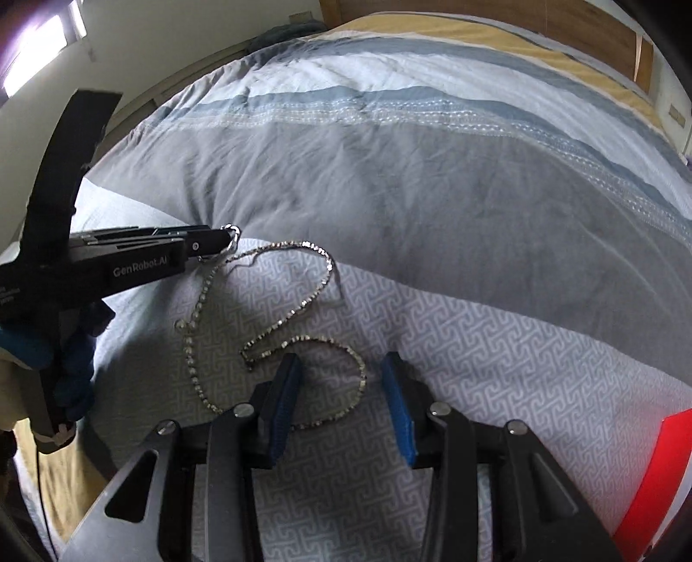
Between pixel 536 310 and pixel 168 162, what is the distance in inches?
15.46

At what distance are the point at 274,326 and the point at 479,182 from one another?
14.7 cm

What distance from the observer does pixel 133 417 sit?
0.102 meters

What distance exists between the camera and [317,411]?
3.77 inches

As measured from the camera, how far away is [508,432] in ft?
0.203

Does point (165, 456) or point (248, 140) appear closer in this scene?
point (165, 456)

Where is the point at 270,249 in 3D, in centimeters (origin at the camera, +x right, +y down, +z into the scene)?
(-4.0, -2.3, 14.3)

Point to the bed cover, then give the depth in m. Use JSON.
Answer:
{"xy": [475, 215], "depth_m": 0.130}

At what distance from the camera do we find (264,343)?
4.48 inches

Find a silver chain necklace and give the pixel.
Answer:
(304, 339)

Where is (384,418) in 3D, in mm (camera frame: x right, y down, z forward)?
(16, 48, 91)

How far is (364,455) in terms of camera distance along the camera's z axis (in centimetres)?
8.5

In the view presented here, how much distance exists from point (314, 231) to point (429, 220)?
6.3 cm

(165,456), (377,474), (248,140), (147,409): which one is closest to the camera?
(165,456)

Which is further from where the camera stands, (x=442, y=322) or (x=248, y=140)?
(x=248, y=140)

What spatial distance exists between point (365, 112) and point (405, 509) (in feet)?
0.982

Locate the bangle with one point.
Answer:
(234,235)

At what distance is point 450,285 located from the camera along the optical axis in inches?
4.43

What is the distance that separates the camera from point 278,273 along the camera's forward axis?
0.133 metres

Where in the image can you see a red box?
(649, 475)

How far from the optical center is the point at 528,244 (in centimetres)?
11.5
